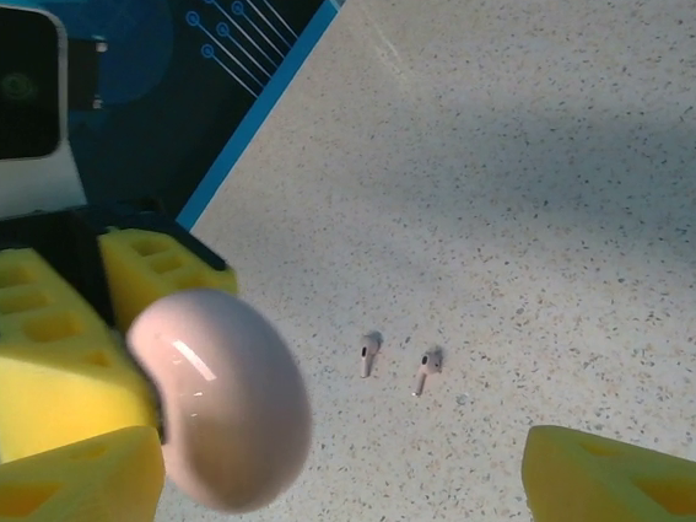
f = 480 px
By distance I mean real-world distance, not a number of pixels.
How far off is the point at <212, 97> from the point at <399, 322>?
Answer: 18.9 in
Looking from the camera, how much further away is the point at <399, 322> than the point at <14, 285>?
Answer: 10.2 in
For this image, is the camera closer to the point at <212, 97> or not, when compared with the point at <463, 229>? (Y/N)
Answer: N
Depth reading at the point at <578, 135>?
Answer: 14.2 in
